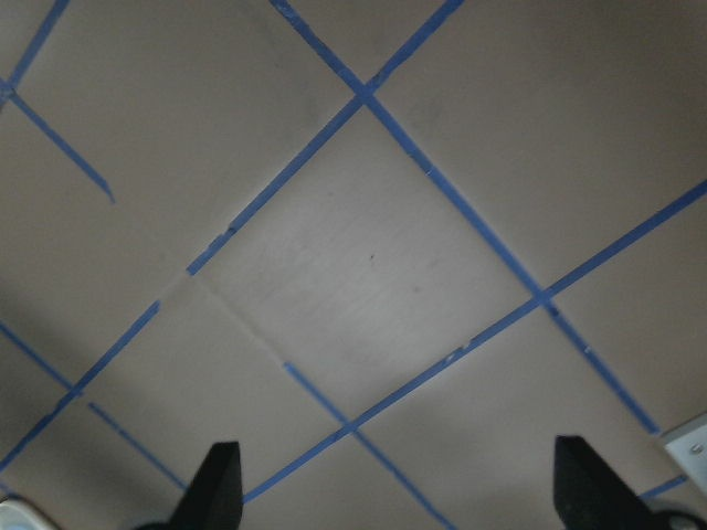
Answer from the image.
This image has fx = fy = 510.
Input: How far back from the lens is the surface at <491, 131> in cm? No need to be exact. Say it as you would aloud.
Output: forty-two centimetres
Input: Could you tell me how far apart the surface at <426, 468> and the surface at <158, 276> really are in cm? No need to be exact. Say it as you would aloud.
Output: thirty-six centimetres
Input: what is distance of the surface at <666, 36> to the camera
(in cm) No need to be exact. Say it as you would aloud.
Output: thirty-seven centimetres
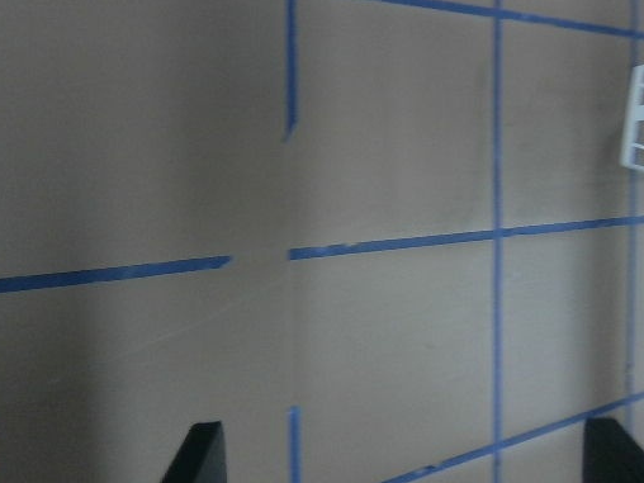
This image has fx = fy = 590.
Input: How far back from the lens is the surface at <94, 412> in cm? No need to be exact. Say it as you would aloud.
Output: forty-six centimetres
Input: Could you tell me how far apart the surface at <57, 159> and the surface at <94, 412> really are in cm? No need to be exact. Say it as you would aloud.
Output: nineteen centimetres
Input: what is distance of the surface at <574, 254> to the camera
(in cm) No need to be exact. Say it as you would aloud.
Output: seventy centimetres
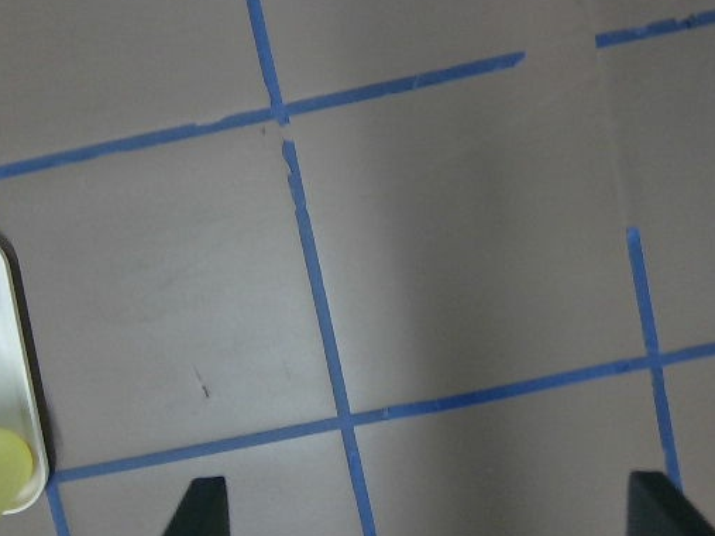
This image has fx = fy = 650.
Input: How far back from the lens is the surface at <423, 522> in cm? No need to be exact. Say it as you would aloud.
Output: fifty-two centimetres
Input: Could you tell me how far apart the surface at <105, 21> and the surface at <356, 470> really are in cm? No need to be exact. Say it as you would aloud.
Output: thirty-nine centimetres
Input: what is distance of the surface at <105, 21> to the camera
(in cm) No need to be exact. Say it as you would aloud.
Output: forty-nine centimetres
